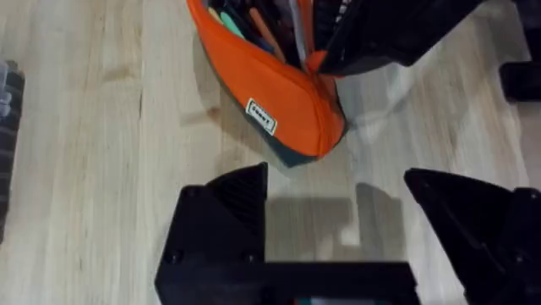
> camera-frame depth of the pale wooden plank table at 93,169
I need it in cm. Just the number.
33.4
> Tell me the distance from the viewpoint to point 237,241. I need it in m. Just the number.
0.129
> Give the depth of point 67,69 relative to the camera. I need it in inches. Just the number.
14.3
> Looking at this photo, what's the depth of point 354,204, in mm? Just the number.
320
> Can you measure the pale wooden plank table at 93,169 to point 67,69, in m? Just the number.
0.130
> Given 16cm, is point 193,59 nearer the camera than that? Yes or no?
No.
